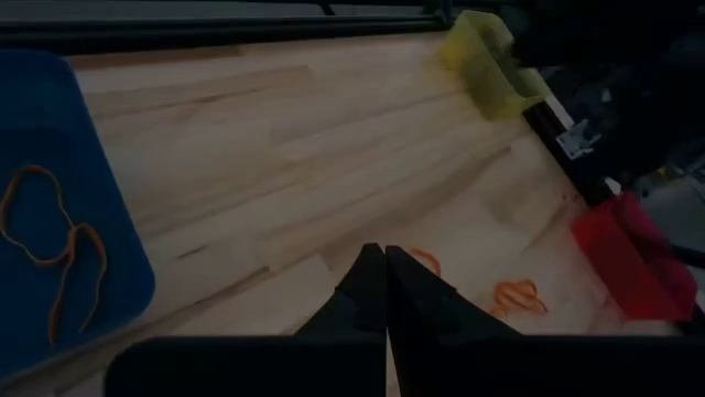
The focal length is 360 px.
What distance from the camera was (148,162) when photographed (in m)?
0.294

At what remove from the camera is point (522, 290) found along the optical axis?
1.496 ft

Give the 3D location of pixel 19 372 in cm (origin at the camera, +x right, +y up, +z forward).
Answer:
(-19.6, -9.9, 20.7)

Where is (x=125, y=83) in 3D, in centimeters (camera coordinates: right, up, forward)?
(-20.4, 10.5, 31.4)

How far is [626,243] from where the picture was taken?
52.3 cm

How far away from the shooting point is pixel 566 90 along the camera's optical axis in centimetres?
258.2

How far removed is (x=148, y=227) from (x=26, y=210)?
0.073 meters

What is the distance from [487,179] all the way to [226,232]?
0.380 metres

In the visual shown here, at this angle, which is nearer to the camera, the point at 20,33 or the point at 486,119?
the point at 20,33

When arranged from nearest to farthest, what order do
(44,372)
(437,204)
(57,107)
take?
(44,372) < (57,107) < (437,204)

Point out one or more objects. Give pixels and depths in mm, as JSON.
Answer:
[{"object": "blue basket", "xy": [110, 232], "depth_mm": 258}]

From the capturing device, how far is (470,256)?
17.17 inches

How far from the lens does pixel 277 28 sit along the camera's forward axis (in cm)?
42.5

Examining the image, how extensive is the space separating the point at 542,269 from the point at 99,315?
50.5 centimetres

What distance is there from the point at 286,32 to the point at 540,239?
454 mm

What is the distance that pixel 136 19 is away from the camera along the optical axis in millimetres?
331

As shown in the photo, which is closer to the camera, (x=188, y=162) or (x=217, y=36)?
(x=188, y=162)

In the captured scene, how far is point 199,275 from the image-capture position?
277 mm
